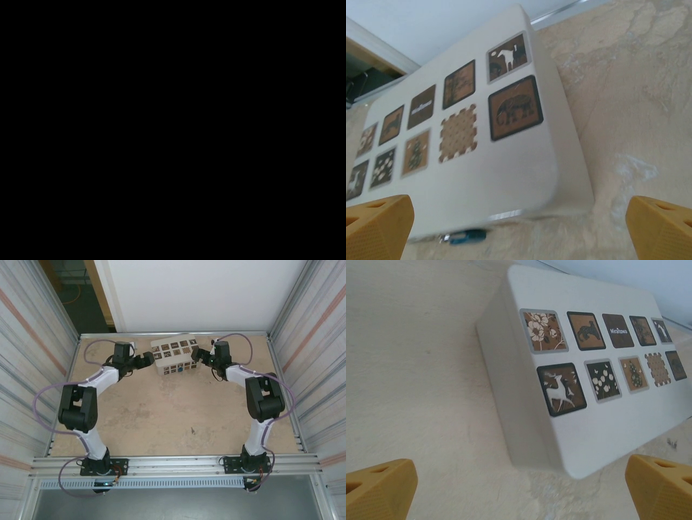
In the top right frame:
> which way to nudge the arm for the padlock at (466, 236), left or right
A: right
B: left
B
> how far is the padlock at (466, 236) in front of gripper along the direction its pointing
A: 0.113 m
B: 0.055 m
B
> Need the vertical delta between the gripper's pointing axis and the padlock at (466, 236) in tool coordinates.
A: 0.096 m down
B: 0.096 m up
A
